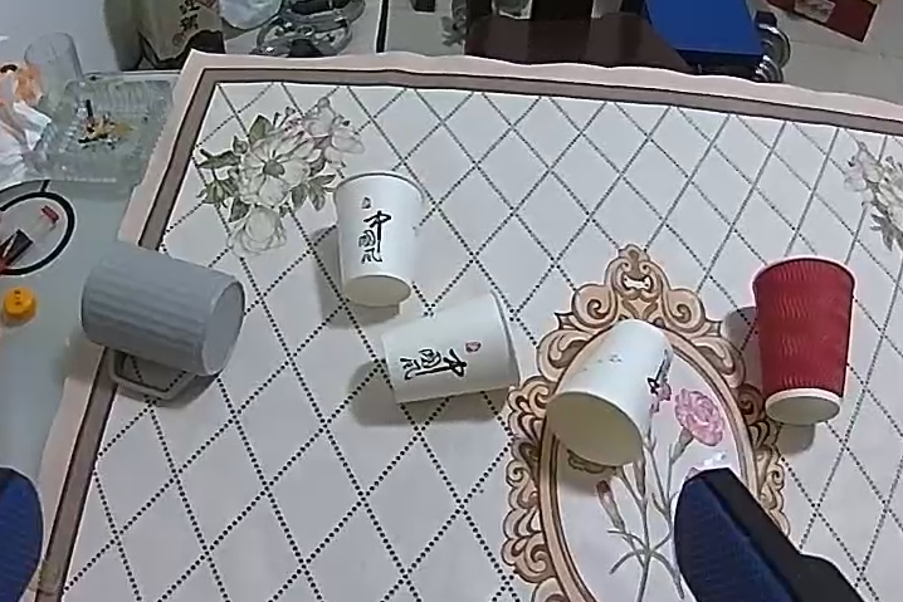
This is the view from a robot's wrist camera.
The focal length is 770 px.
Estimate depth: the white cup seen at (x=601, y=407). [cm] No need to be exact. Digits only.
47
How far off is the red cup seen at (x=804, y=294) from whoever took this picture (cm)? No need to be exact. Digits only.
50
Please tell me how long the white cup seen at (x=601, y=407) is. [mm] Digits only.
102
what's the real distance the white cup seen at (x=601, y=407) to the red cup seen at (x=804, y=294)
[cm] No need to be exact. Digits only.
19
